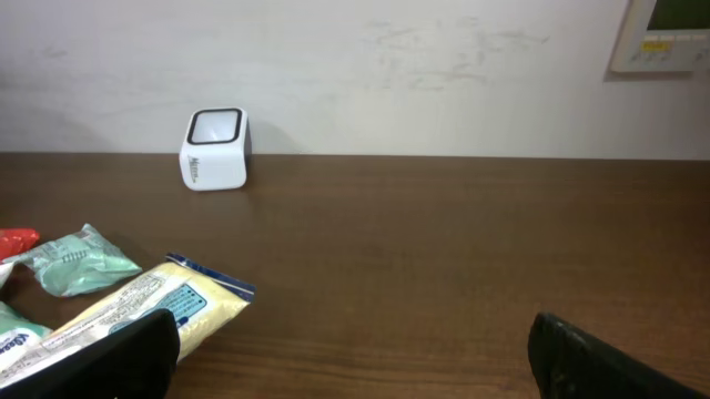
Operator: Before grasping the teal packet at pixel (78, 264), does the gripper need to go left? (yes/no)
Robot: yes
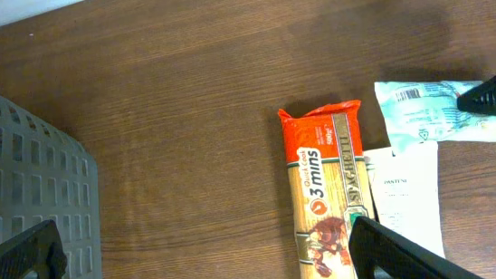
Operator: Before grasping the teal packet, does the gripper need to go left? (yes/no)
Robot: no
